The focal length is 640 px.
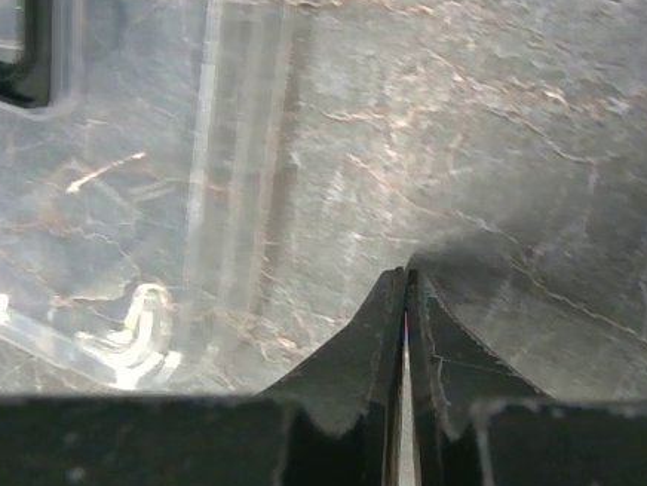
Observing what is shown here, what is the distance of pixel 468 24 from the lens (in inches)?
5.12

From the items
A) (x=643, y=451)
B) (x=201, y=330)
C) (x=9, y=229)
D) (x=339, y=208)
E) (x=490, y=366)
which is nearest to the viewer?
(x=643, y=451)

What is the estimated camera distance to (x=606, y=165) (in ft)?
0.407

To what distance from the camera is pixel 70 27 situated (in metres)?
0.184

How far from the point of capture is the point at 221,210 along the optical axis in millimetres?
175

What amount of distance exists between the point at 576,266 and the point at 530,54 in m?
0.046

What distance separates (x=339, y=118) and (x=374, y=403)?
0.291 feet

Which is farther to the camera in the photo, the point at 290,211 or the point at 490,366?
the point at 290,211

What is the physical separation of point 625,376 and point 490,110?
6.5cm

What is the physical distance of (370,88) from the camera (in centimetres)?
14.5

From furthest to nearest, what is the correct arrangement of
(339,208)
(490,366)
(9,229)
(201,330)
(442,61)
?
(9,229), (201,330), (339,208), (442,61), (490,366)

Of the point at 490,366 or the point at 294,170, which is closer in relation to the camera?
the point at 490,366

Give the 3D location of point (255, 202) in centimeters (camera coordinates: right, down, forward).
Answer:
(-1.7, -1.1, 16.9)

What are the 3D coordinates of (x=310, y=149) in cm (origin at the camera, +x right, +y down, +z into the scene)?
(-0.3, -2.3, 15.7)

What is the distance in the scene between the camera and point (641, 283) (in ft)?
0.416

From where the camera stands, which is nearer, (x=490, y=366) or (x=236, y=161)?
(x=490, y=366)

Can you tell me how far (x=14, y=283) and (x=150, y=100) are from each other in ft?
0.292

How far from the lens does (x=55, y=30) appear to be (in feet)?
0.612

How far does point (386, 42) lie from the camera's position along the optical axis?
140 mm

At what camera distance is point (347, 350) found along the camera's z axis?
3.76 inches

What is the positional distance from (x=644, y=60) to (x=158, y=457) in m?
0.117

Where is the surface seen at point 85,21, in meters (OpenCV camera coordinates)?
(-0.064, -0.060, 0.180)

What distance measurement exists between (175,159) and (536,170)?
0.317 ft
